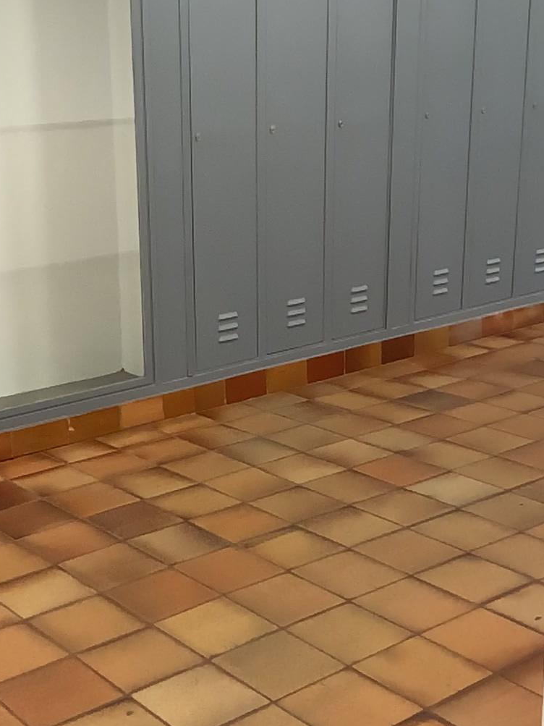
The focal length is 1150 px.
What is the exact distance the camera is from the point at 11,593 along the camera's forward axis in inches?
128

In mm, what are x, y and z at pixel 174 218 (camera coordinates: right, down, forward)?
(-401, -591, 4735)

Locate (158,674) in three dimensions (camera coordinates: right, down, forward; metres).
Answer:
(-0.28, 0.78, 2.84)

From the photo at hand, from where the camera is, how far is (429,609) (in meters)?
3.17

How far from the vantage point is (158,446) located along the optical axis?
4434 millimetres

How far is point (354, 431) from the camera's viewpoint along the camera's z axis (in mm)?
4622

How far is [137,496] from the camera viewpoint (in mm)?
3953

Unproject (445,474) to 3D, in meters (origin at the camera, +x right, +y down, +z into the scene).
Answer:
(0.62, 0.40, 4.16)

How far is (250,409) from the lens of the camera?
4.88 m

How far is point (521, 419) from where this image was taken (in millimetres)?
4681

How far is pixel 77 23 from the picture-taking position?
468 cm

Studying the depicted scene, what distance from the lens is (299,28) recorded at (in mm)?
4987
